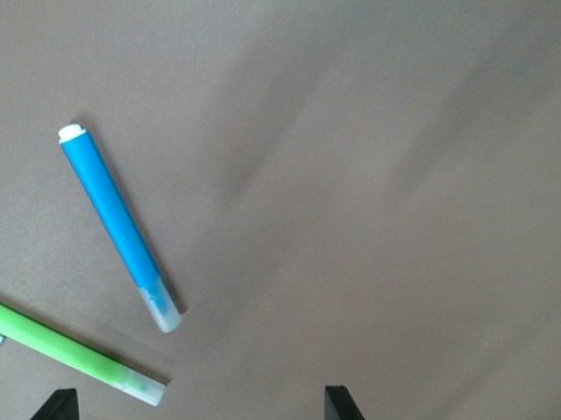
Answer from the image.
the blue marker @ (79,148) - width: 14mm.
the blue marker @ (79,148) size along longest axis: 137mm.
